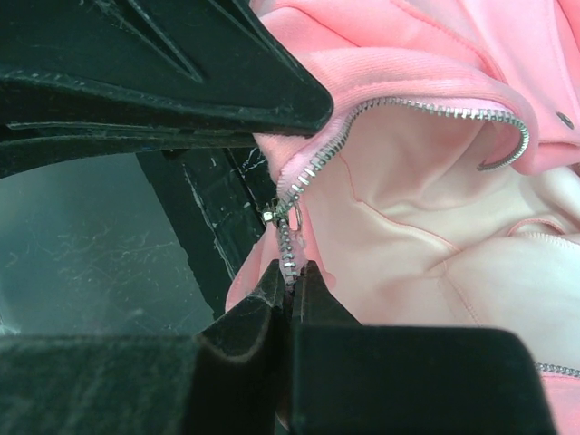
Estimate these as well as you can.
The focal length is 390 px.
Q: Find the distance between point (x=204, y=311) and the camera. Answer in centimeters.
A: 53.3 centimeters
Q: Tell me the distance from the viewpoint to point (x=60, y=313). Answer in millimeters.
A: 637 millimeters
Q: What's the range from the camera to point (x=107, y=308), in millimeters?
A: 599 millimeters
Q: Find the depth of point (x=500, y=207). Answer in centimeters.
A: 39.0 centimeters
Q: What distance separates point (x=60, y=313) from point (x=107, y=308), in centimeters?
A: 9.9 centimeters
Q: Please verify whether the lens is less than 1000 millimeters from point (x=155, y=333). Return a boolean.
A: True
